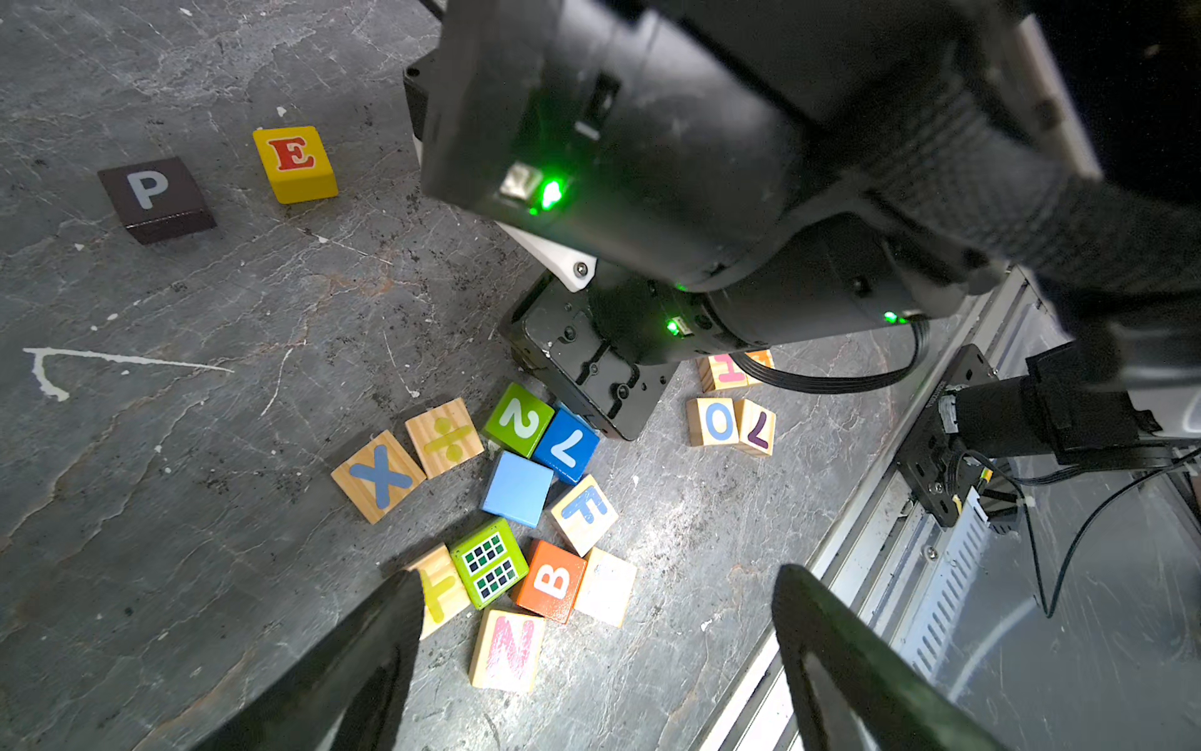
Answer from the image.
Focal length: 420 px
Is the blue block near (519, 486) more than 0.6 inches wide from edge to edge? Format: JSON
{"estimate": true}
How far should the green block near (490, 561) move left/right, up/down and forward/back, in the camera's frame, to reach where the blue block near (519, 486) is? [inches] Count left and down and forward as positive. Format: JSON
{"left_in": -0.4, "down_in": -1.1, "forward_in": 0.7}
